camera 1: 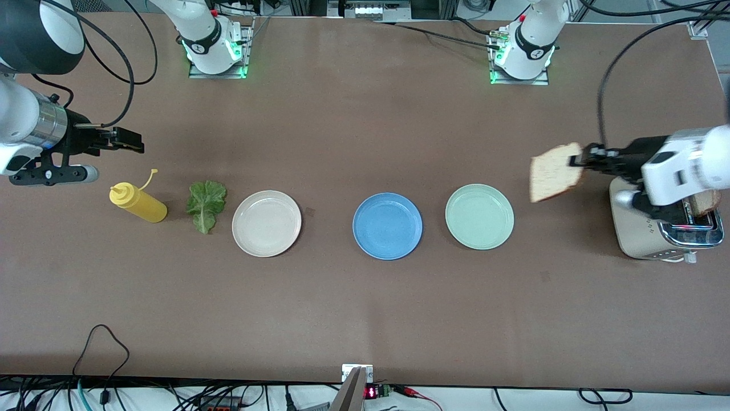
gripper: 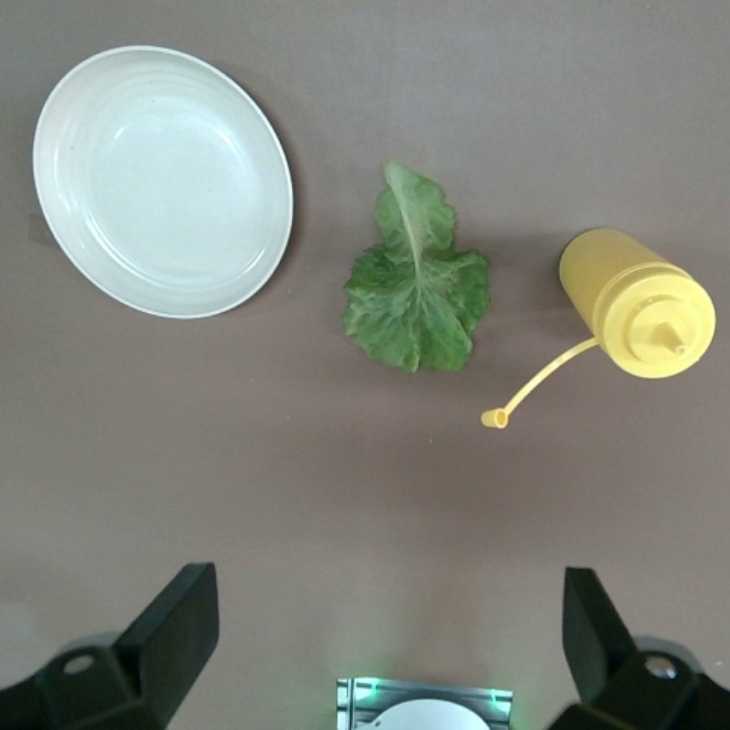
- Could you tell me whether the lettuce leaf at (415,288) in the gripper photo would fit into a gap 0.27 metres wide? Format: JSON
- {"answer": true}
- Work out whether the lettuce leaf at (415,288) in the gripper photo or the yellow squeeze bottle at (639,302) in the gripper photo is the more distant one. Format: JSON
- {"answer": "lettuce leaf"}
